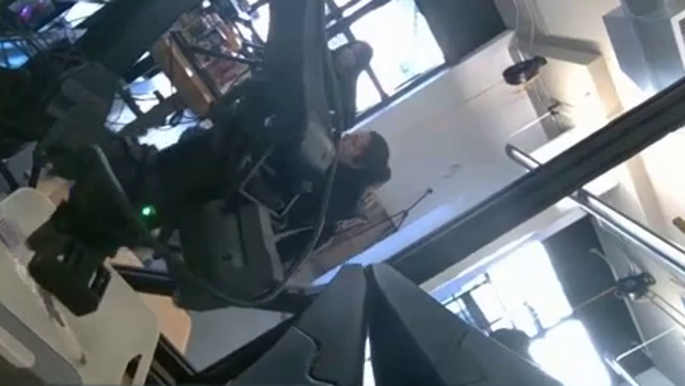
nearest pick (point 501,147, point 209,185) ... point 209,185
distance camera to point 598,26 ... 3.6 metres
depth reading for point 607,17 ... 2.8 metres
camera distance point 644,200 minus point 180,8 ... 3.3 metres
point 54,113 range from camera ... 0.4 metres
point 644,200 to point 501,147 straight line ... 1.3 metres
